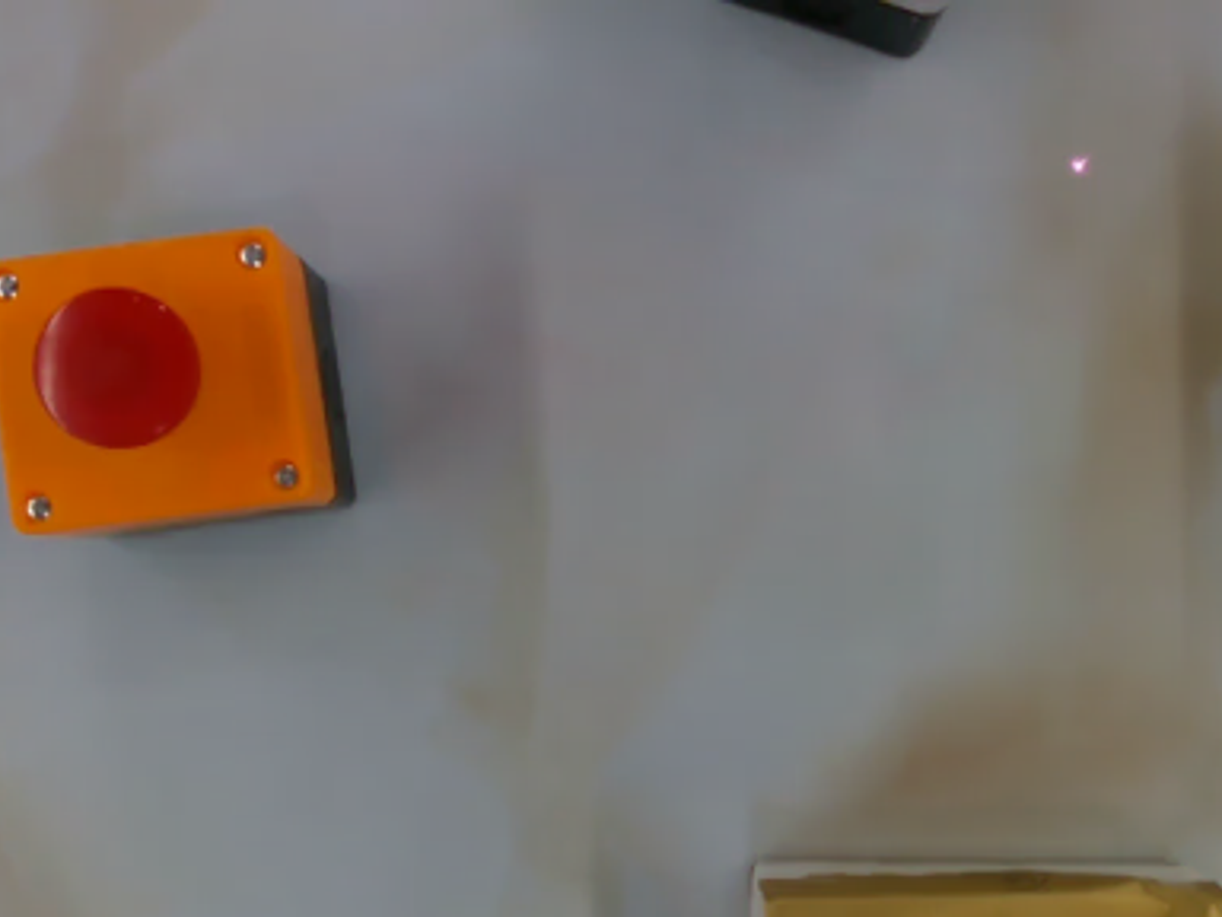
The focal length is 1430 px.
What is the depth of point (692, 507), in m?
0.447
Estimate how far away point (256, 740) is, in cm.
44.7
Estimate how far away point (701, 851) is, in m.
0.449
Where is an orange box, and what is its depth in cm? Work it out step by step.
Pixel: (157, 339)
Edges: (148, 244), (182, 519)
Span in pixels = √((182 − 148)² + (519 − 244)²) = 277 px
Actual span ≈ 7.2 cm
Distance from the camera = focal length × actual span ÷ span in pixels = 1430 × 7.2 ÷ 277 = 37.2 cm
